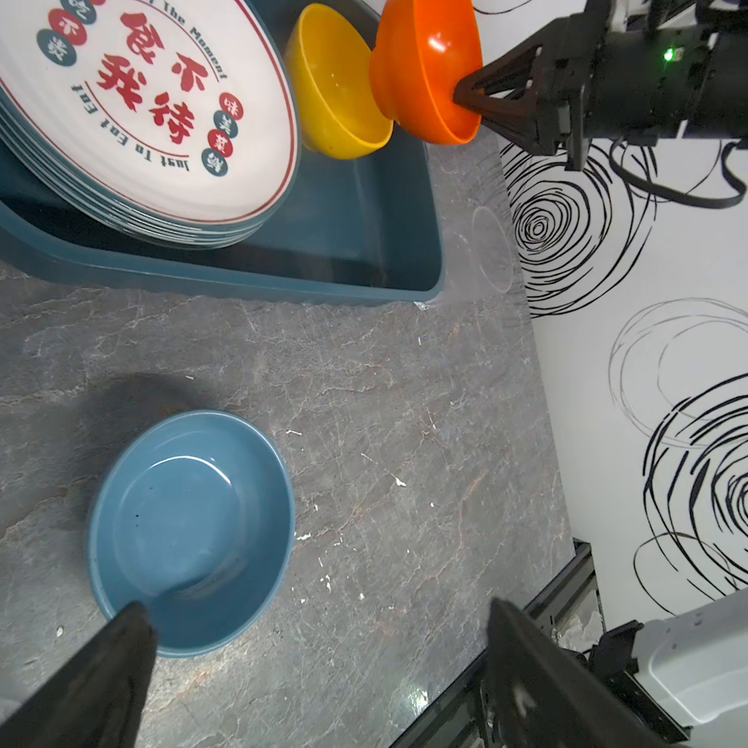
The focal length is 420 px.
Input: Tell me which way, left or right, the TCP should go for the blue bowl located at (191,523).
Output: Left.
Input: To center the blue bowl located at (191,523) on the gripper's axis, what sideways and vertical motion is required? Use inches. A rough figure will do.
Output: The in-plane displacement from the gripper axis to the blue bowl located at (191,523) amounts to 3 inches left and 4 inches down.
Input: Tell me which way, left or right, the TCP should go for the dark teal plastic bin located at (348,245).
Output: Right.
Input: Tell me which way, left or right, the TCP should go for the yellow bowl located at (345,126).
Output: Right.
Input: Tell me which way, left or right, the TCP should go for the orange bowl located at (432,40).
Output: Right.
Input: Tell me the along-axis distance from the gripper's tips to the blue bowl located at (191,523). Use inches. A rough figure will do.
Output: 5 inches in the pointing direction.
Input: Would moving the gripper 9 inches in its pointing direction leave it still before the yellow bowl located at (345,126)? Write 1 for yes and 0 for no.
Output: 1
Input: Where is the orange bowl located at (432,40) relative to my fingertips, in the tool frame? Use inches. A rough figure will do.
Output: Shift 4 inches right, 6 inches up and 13 inches forward.
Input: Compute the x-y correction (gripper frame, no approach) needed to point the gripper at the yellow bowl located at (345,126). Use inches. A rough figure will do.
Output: It's 1 inch right and 4 inches up.
